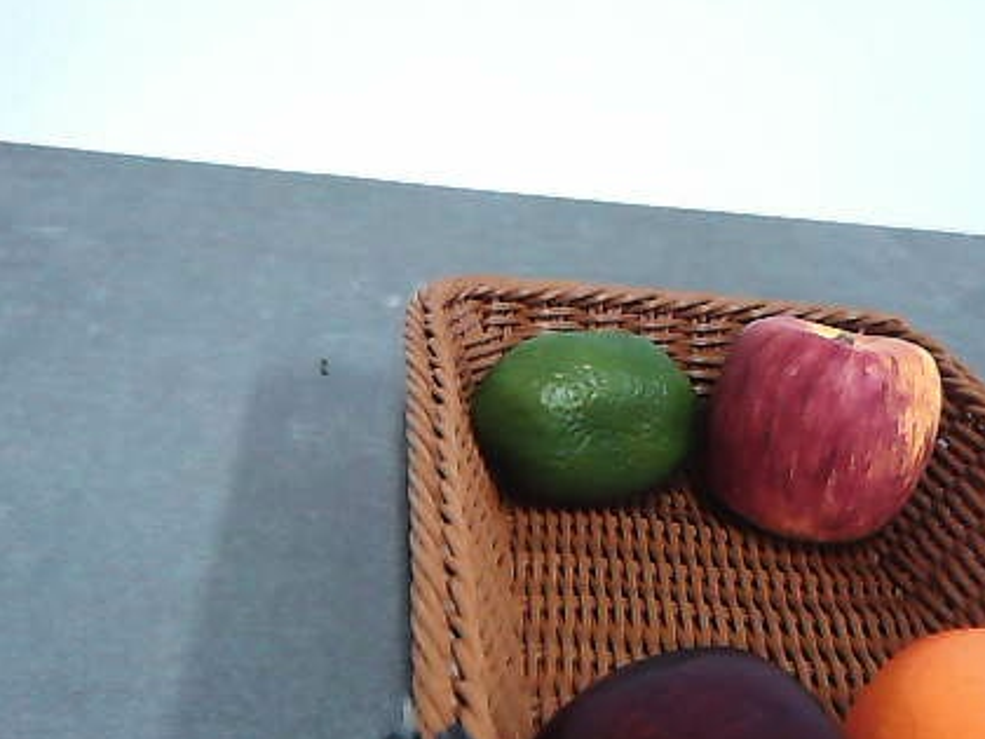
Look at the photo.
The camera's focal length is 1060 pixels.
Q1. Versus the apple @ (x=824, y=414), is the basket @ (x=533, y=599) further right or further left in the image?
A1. Left

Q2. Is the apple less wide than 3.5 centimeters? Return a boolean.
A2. False

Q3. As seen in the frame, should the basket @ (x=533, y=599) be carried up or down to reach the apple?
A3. Up

